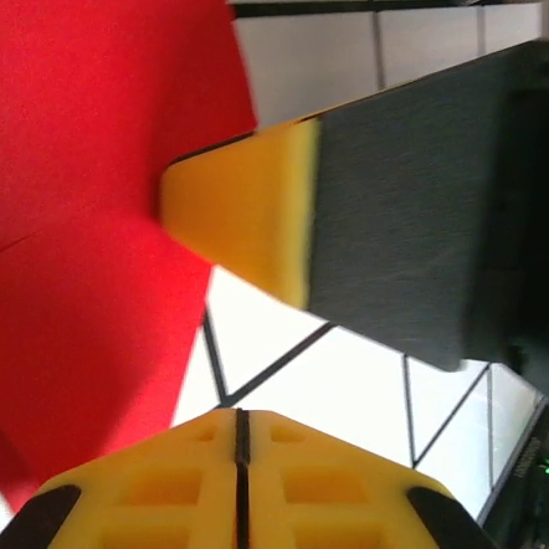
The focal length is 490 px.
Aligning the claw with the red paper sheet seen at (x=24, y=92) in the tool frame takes 41 mm left and 59 mm up.
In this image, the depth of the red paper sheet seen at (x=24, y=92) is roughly 90 mm.
